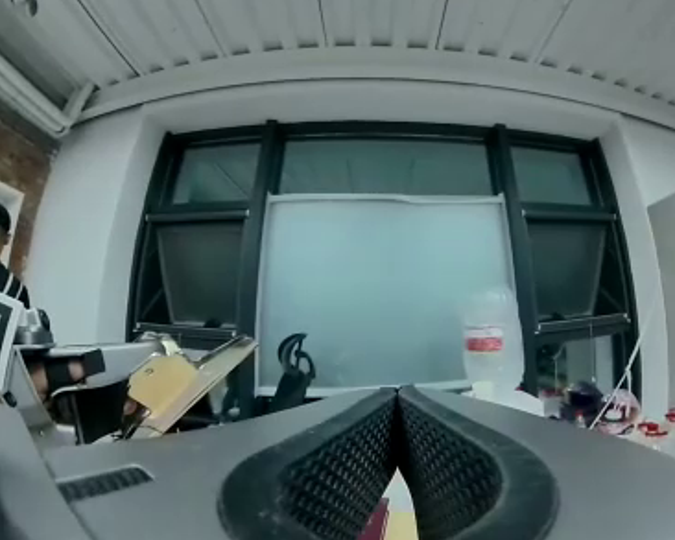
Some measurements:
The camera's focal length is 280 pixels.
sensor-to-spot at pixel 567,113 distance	1.33 m
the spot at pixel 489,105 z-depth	1.46 m
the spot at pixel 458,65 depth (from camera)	1.38 m
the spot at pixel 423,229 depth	1.66 m
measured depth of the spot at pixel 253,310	1.65 m
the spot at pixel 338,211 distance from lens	1.75 m
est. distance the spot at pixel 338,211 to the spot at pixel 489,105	1.23 m
